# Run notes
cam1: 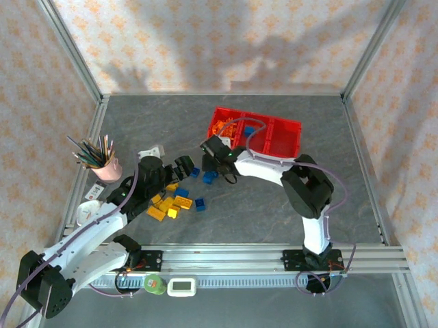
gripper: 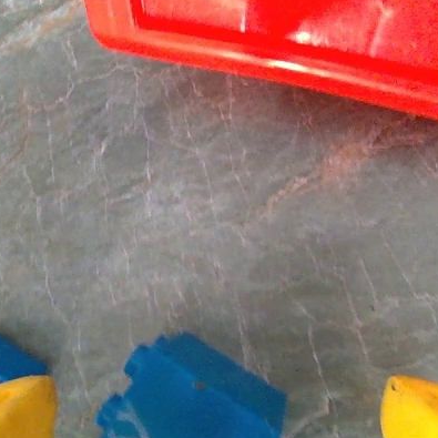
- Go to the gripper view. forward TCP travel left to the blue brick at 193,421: 0.7 centimetres
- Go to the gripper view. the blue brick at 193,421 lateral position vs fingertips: Left by 0.7 centimetres
